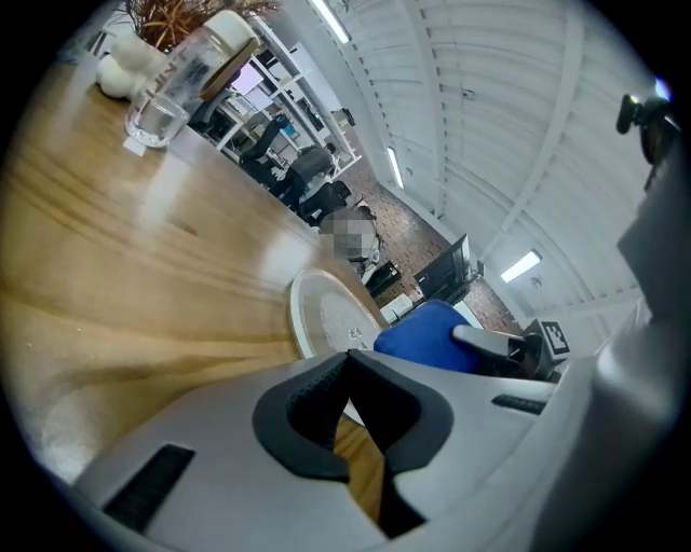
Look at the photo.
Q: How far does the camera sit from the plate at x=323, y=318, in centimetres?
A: 18.9 centimetres.
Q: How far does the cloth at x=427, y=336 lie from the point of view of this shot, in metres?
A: 0.186 metres.
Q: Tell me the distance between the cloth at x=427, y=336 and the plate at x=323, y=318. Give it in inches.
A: 5.2 inches.
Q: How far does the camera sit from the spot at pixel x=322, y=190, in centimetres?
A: 199.4 centimetres.
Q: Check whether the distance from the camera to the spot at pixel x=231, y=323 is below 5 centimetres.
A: Nope.
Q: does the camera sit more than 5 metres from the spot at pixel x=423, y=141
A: Nope.
